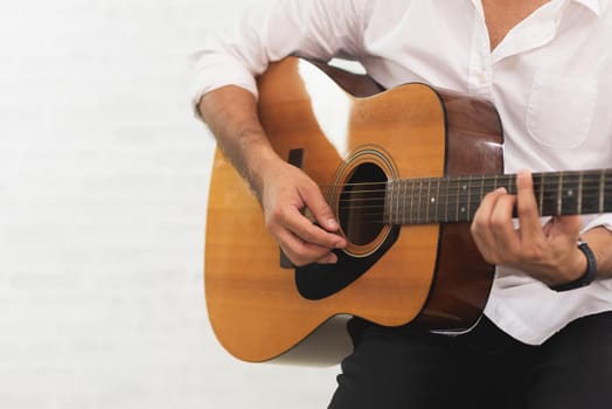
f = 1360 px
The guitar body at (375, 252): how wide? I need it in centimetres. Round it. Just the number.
40
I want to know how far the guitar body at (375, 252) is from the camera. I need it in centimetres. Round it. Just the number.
169
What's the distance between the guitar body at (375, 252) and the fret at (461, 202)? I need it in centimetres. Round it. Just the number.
17
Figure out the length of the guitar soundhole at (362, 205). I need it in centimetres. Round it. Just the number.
10
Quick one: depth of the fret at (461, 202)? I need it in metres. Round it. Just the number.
1.57
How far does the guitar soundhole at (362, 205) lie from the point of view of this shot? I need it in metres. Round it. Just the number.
1.72
